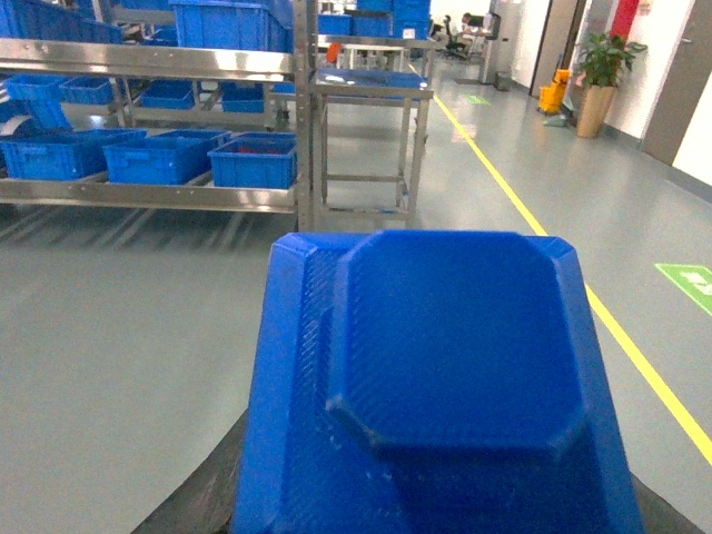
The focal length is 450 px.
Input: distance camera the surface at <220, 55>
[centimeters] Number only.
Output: 166.3
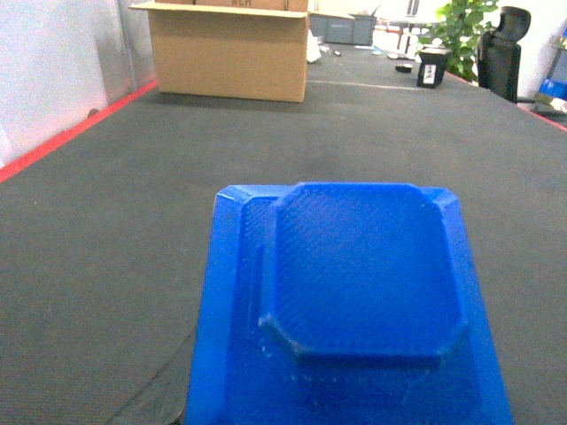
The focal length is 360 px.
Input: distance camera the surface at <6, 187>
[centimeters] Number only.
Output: 57.5
